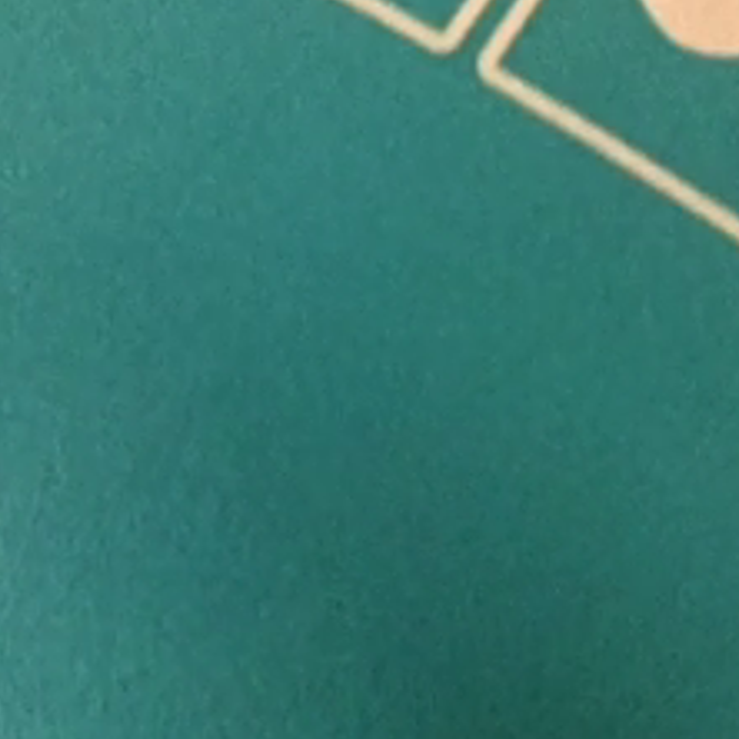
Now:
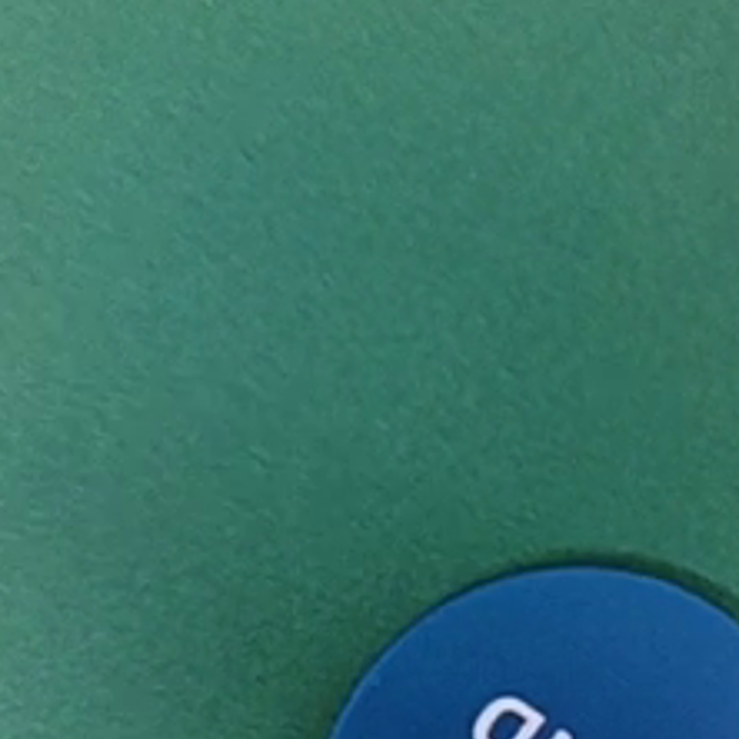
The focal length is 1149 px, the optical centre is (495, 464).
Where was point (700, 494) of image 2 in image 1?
out of view
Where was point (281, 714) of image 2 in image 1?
out of view
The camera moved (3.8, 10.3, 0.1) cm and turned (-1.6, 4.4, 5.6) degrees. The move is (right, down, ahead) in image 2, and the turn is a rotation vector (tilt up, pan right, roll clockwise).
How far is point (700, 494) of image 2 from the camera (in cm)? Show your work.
In image 1: out of view, so can't triangulate
Depth ~ 10.9 cm
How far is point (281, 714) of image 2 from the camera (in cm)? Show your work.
In image 1: out of view, so can't triangulate
Depth ~ 10.5 cm
